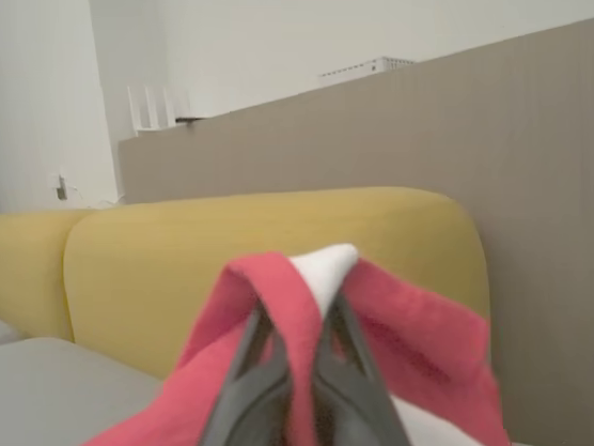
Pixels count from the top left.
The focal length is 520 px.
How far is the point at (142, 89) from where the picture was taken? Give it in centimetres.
184.4 cm or so.
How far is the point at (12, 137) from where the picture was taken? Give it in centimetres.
244.8 cm or so.
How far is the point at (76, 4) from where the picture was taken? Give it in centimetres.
180.5 cm or so.
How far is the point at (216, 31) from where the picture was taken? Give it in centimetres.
172.5 cm or so.
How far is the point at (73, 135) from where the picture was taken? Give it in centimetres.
196.7 cm or so.
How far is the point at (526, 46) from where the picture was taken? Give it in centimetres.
80.9 cm or so.
